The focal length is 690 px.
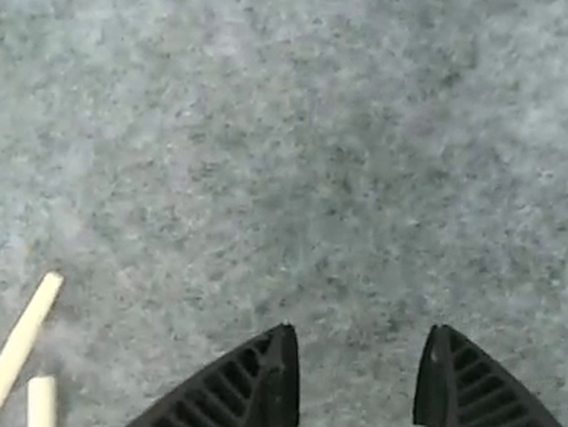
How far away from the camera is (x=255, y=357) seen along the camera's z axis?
0.120m

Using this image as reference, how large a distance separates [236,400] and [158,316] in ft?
0.184

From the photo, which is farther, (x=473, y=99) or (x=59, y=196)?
(x=59, y=196)

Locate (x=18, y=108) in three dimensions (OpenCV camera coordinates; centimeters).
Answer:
(-6.5, -2.6, 17.7)

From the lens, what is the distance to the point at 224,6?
16.5 centimetres

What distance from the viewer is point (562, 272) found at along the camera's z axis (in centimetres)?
13.8

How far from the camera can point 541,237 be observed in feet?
0.460

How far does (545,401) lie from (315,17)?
0.319ft

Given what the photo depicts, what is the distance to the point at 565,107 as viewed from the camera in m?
0.142

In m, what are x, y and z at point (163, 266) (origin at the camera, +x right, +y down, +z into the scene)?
(-0.028, 0.012, 0.162)

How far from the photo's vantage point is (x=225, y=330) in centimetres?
15.6

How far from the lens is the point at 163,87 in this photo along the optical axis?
167mm

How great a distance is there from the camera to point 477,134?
0.146m

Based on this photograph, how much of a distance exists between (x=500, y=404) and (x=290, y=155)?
0.244 feet

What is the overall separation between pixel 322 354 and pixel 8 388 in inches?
3.01

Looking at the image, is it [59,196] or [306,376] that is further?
[59,196]

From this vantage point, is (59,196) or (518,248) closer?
(518,248)

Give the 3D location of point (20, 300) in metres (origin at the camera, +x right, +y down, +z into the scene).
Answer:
(-0.063, 0.021, 0.171)

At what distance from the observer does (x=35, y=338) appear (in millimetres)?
167

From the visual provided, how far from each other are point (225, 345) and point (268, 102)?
0.056 metres
